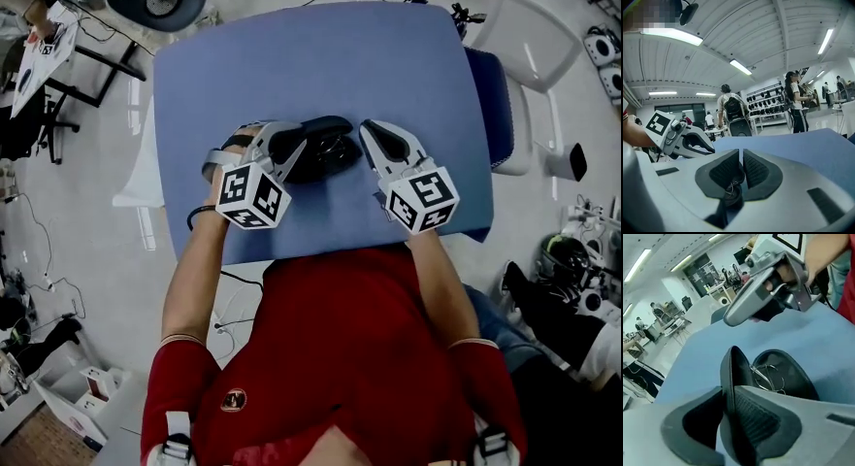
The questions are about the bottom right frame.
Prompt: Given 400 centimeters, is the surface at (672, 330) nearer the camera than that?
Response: yes

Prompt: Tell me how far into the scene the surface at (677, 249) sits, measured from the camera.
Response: 267.7 centimeters

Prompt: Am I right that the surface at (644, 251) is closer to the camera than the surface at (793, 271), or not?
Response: no

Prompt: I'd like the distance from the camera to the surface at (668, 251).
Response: 234.8 centimeters

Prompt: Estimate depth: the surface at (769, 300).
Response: 14.3 centimeters

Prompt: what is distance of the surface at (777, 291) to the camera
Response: 14.1 centimeters

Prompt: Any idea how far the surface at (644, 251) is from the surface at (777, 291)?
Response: 314.8 centimeters

